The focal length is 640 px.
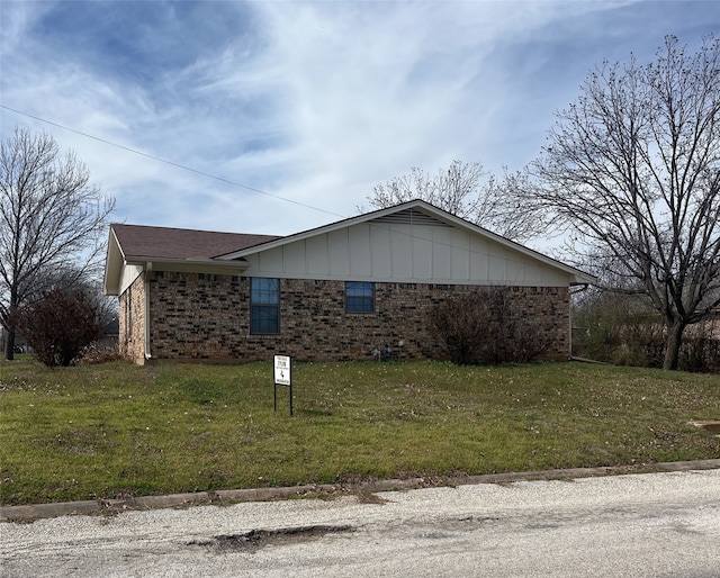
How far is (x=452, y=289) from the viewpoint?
1911cm

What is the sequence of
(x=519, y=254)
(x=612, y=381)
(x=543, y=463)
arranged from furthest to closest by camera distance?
1. (x=519, y=254)
2. (x=612, y=381)
3. (x=543, y=463)

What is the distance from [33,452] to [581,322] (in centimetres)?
2479

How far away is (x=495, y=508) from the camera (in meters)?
6.08

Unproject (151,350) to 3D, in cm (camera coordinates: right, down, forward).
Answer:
(-521, 153, 1588)

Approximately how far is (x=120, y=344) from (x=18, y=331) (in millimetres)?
4585

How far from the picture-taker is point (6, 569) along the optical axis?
4.31 m

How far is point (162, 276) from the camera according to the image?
16078mm

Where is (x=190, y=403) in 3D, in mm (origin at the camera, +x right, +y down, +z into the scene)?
(-2719, 1834, 10203)

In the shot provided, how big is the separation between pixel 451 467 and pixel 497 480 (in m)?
0.54

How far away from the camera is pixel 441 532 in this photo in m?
5.31

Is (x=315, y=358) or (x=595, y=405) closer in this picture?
(x=595, y=405)

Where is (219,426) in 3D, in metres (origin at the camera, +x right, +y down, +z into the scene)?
(-1.88, 1.85, 8.52)

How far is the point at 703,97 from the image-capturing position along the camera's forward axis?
19.8 meters

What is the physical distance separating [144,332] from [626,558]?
13.9 m

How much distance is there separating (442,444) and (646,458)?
2761 mm

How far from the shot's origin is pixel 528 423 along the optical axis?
32.1 feet

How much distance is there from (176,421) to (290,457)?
89.5 inches

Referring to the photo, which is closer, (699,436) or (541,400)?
(699,436)

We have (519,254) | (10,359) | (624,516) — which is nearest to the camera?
(624,516)

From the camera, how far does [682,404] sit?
12531 mm

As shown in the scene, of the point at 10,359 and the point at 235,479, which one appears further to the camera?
the point at 10,359

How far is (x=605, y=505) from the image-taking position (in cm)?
627
